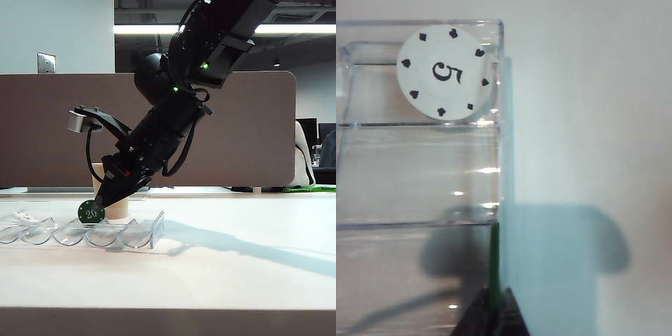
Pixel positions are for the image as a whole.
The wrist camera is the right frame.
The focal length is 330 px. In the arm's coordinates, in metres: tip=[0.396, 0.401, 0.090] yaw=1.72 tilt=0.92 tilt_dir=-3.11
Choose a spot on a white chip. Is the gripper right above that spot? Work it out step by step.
White chip: at (443, 71)
Going straight down, the gripper lands at: (489, 287)
Error right in the picture ≈ -0.026 m
Error up in the picture ≈ 0.085 m
Picture right, in the arm's axes = (cos(yaw), sin(yaw)) = (cos(1.72), sin(1.72)) = (-0.149, 0.989)
Picture up, in the arm's axes = (-sin(yaw), cos(yaw)) = (-0.989, -0.149)
Move = error right · picture right + error up · picture up = -0.026 · (-0.149, 0.989) + 0.085 · (-0.989, -0.149) = (-0.080, -0.038) m
Goal = tip + move = (0.396, 0.401) + (-0.080, -0.038) = (0.316, 0.363) m
Distance to move = √((-0.080)² + (-0.038)²) = 0.089 m
Lined up (within 0.02 m)? 0.089 ≥ 0.02, so no
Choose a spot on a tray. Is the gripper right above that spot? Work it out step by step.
Tray: at (405, 174)
Going straight down, the gripper lands at: (489, 287)
Error right in the picture ≈ -0.039 m
Error up in the picture ≈ 0.044 m
Picture right, in the arm's axes = (cos(yaw), sin(yaw)) = (cos(1.72), sin(1.72)) = (-0.149, 0.989)
Picture up, in the arm's axes = (-sin(yaw), cos(yaw)) = (-0.989, -0.149)
Move = error right · picture right + error up · picture up = -0.039 · (-0.149, 0.989) + 0.044 · (-0.989, -0.149) = (-0.038, -0.045) m
Goal = tip + move = (0.396, 0.401) + (-0.038, -0.045) = (0.358, 0.356) m
Distance to move = √((-0.038)² + (-0.045)²) = 0.059 m
Lined up (within 0.02 m)? 0.059 ≥ 0.02, so no
